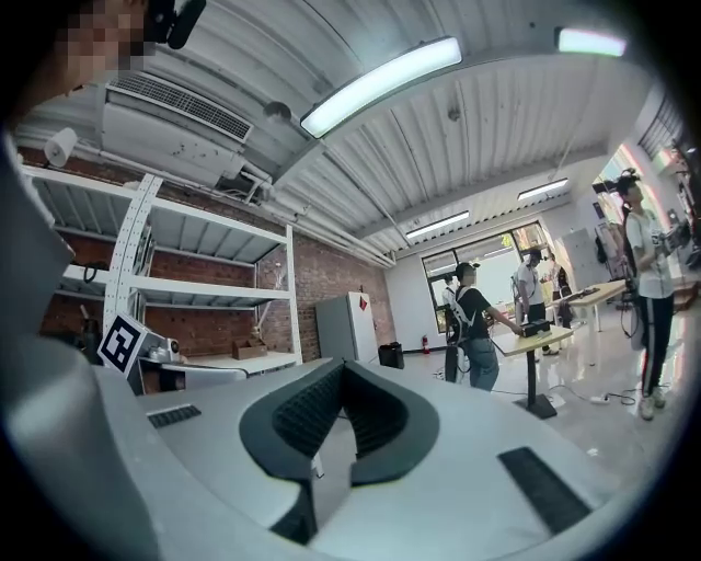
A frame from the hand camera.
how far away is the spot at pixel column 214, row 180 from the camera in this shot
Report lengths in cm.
approx. 113.8 centimeters
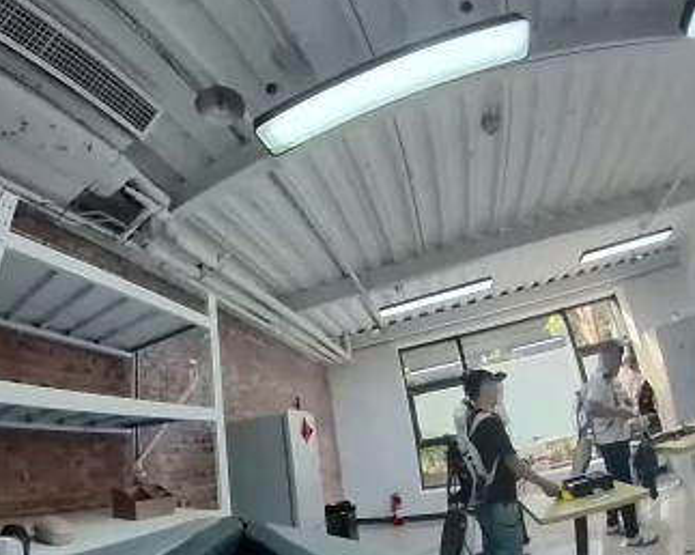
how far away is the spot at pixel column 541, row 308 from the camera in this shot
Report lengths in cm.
approx. 477.5 centimeters
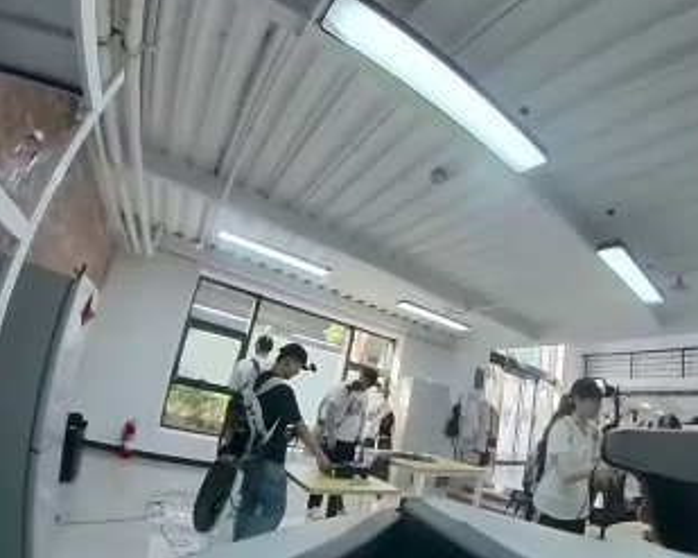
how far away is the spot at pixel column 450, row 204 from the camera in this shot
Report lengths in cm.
approx. 269.8 centimeters
